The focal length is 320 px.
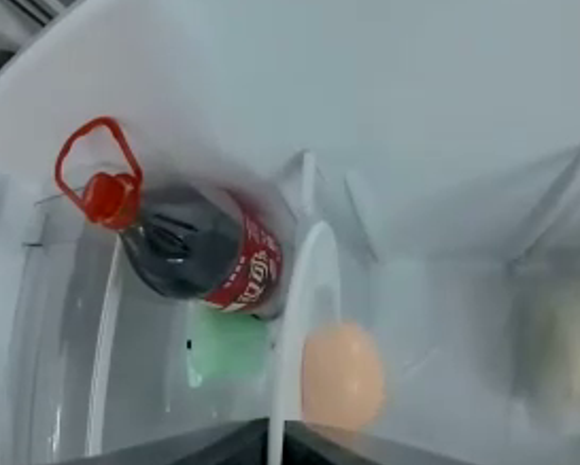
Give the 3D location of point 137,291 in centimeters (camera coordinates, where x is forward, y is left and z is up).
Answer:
(27.3, 14.0, -5.2)

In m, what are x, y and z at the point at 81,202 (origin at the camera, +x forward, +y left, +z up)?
(0.188, 0.134, 0.022)

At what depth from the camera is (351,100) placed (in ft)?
0.586

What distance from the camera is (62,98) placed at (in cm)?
17.8

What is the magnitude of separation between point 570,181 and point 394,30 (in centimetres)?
19.4

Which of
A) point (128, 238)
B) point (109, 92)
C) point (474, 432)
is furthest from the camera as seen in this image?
point (474, 432)

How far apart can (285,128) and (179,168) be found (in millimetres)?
98

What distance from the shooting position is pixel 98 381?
22.1 cm

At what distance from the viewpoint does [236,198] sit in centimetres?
28.6

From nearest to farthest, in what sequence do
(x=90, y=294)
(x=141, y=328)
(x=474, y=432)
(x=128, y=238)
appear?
(x=128, y=238) < (x=90, y=294) < (x=141, y=328) < (x=474, y=432)

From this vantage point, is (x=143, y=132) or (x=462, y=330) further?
(x=462, y=330)

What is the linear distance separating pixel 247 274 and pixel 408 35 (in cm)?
20.7

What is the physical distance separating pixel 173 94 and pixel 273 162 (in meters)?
0.088

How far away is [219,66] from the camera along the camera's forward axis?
0.162m

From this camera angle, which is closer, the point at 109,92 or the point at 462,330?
the point at 109,92

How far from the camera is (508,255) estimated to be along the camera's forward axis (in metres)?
0.383

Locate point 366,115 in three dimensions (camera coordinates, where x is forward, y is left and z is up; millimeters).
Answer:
(189, -46, 71)

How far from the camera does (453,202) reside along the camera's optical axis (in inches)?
10.91

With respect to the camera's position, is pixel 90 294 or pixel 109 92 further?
pixel 90 294

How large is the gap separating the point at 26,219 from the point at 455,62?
39.2cm

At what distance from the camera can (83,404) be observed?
0.217 m

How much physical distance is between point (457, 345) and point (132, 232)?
417mm

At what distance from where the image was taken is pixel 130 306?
0.264m
